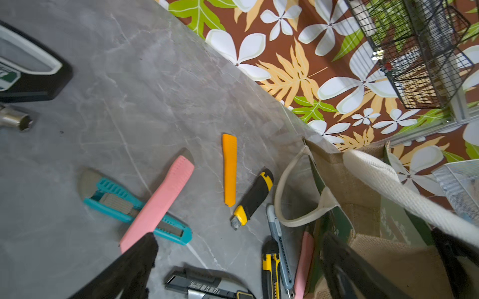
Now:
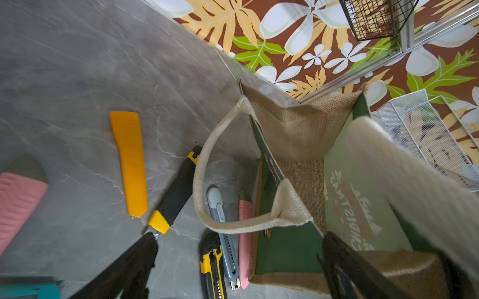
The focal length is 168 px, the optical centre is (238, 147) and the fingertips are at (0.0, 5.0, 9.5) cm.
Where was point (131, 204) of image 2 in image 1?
[226, 195]
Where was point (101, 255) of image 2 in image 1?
[209, 223]
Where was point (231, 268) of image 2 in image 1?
[288, 277]
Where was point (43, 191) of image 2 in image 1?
[192, 170]
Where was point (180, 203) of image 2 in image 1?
[255, 206]
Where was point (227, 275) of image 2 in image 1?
[284, 283]
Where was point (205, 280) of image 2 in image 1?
[265, 276]
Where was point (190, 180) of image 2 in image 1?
[263, 191]
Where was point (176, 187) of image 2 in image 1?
[252, 193]
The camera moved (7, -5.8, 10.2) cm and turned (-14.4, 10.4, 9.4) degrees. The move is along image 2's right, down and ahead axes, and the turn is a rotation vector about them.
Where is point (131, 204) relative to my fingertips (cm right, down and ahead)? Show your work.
Same point in image 1: (226, 195)
Lens distortion: small
Corrected for the turn = (226, 195) rotated by (14.4, -10.4, -9.4) degrees = (200, 156)
Shift in x = 200 - 131 = 69 px
Pixels from centre = 200 - 238 = -38 px
Depth = (focal length * move right - pixels from centre * move ahead) / shift = (168 * 7 - (-38) * 10.2) / 69 = (1176 - (-387.6)) / 69 = 1563.6 / 69 = 22.7 cm
Right of the camera ≈ -14.5 cm
Down from the camera ≈ 7.3 cm
From the fingertips = (right, down, depth) - fingertips = (-14.5, 7.3, 22.7) - (0.0, 5.0, 9.5) = (-14.5, 2.3, 13.2) cm
Between the fingers? no
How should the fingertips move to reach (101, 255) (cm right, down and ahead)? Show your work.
Same point in image 1: (209, 223)
Lens distortion: small
Corrected for the turn = (209, 223) rotated by (14.4, -10.4, -9.4) degrees = (189, 184)
Shift in x = 189 - 101 = 88 px
Pixels from centre = 189 - 238 = -49 px
Depth = (focal length * move right - pixels from centre * move ahead) / shift = (168 * 7 - (-49) * 10.2) / 88 = (1176 - (-499.8)) / 88 = 1675.8 / 88 = 19.0 cm
Right of the camera ≈ -15.5 cm
Down from the camera ≈ 11.4 cm
From the fingertips = (right, down, depth) - fingertips = (-15.5, 11.4, 19.0) - (0.0, 5.0, 9.5) = (-15.5, 6.4, 9.5) cm
Between the fingers? no
